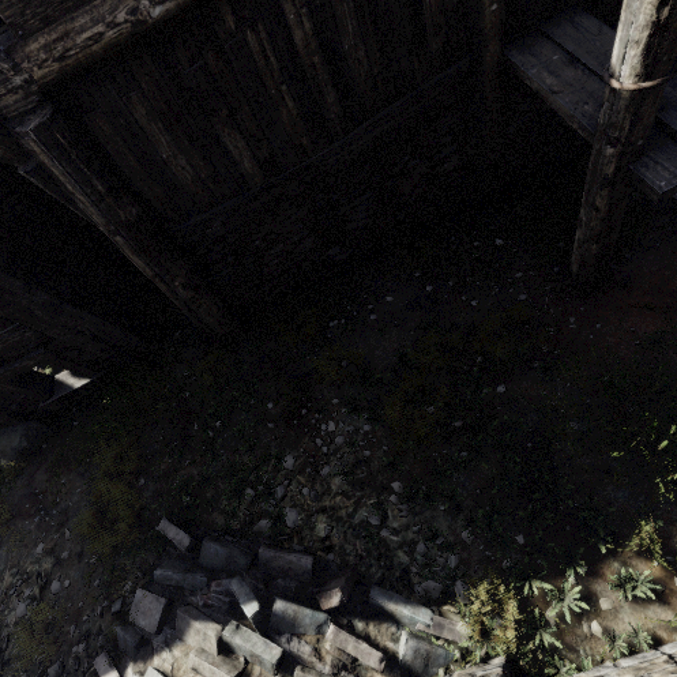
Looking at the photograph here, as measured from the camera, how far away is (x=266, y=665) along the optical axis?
15.4 feet

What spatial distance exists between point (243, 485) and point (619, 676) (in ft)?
14.3

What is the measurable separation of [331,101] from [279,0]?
1.15 m

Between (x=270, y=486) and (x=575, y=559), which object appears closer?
(x=575, y=559)

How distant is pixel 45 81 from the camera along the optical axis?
379 cm

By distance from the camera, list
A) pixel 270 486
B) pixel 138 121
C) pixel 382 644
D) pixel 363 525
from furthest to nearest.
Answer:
pixel 270 486, pixel 363 525, pixel 382 644, pixel 138 121

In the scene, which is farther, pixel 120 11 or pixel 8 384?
pixel 8 384

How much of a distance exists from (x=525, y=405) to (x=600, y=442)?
33.9 inches

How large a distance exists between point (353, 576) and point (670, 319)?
16.4 feet

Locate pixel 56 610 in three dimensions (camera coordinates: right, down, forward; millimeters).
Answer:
(-3850, 3677, 5958)

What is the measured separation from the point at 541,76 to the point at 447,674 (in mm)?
6520

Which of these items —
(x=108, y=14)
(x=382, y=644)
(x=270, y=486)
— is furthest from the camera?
(x=270, y=486)

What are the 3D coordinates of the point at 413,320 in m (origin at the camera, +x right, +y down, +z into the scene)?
(1.11, -0.29, 6.71)

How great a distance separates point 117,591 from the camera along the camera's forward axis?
6082 millimetres

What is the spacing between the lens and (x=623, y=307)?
237 inches

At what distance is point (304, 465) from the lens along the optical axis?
617 cm

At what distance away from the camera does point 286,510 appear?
233 inches

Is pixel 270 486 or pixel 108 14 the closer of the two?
pixel 108 14

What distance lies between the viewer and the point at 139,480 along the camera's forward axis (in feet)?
22.2

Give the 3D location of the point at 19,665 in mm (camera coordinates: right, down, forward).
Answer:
(-4229, 4292, 5814)

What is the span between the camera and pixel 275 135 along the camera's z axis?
5.05m

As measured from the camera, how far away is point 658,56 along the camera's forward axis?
3.38m

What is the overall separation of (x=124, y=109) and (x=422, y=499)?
556cm
